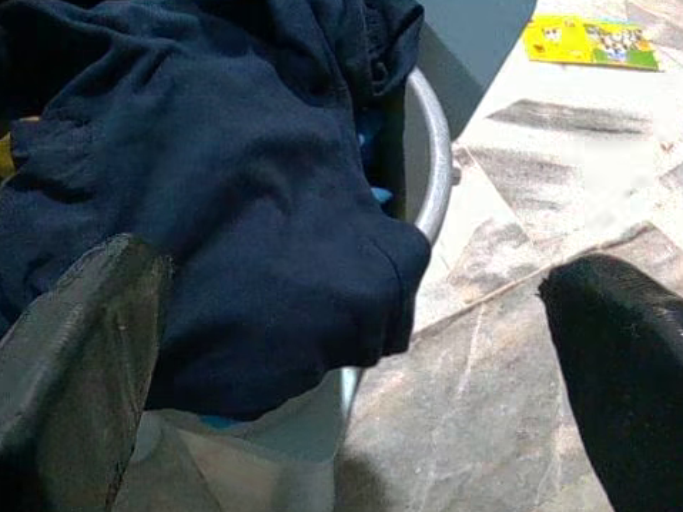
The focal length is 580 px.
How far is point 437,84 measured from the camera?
0.485 meters

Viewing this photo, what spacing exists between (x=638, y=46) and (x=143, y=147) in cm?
136.6

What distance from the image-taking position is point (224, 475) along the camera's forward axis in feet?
2.526

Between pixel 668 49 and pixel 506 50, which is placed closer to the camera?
pixel 506 50

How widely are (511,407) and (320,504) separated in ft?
1.076

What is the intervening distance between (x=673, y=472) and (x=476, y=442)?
803mm

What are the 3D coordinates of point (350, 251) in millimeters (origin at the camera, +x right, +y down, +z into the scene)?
(4, -2, 298)

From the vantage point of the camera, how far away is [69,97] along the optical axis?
0.917 feet

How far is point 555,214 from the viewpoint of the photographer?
105.3cm

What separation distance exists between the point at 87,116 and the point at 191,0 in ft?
0.363

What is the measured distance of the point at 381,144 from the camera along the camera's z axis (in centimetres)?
41.9

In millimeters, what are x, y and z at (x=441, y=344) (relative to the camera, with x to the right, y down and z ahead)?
(153, 137, 897)

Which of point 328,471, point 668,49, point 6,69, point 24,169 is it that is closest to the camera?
point 24,169

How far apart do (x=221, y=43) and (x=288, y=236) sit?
130mm

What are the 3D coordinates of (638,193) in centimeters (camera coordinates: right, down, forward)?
(55.4, -11.7, 109.9)

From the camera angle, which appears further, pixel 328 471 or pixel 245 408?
pixel 328 471

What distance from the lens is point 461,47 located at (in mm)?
458

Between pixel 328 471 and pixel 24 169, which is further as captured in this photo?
pixel 328 471

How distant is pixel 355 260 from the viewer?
29.5 centimetres

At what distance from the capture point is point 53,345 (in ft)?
0.208

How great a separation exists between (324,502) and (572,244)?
62.1 centimetres

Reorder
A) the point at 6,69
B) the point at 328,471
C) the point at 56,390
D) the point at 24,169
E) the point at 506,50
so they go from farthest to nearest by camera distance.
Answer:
the point at 328,471
the point at 506,50
the point at 6,69
the point at 24,169
the point at 56,390

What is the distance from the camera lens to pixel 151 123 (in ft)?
0.921
